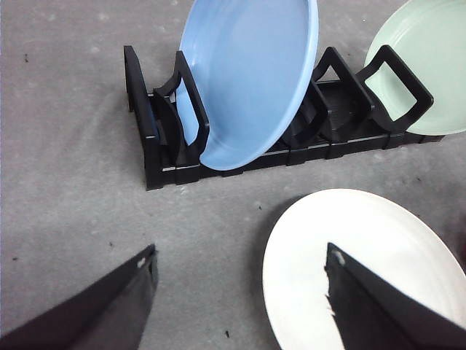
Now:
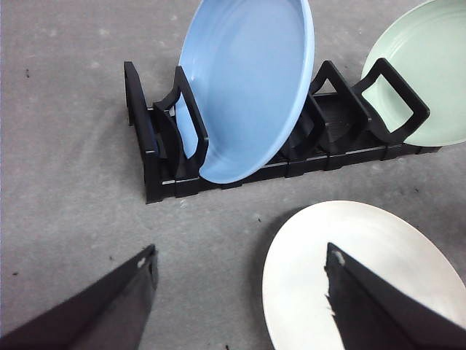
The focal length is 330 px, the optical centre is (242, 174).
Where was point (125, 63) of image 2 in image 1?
[125, 47]
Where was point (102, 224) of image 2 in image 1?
[102, 210]
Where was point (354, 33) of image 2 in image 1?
[357, 20]
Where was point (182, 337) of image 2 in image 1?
[182, 322]
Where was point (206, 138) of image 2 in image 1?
[207, 125]
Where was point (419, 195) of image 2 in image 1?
[421, 184]
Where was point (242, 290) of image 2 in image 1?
[242, 277]
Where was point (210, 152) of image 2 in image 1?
[211, 139]
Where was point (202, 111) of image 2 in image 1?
[203, 98]
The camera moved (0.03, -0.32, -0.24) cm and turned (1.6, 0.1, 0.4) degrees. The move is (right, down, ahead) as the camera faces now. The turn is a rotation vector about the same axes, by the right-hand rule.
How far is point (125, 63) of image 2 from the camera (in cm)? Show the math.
Same point in image 1: (125, 47)
Lens distortion: small
Corrected for the turn = (125, 47) rotated by (-1.6, -0.1, -0.4) degrees = (125, 58)
Shift in y = 58 - 63 = -5 px, too small to triangulate
Depth by eye: about 33.1 cm
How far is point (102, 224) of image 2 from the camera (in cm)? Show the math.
Same point in image 1: (102, 210)
Lens distortion: small
Corrected for the turn = (102, 210) rotated by (-1.6, -0.1, -0.4) degrees = (101, 220)
Shift in y = 220 - 224 = -4 px, too small to triangulate
Depth by eye: about 30.8 cm
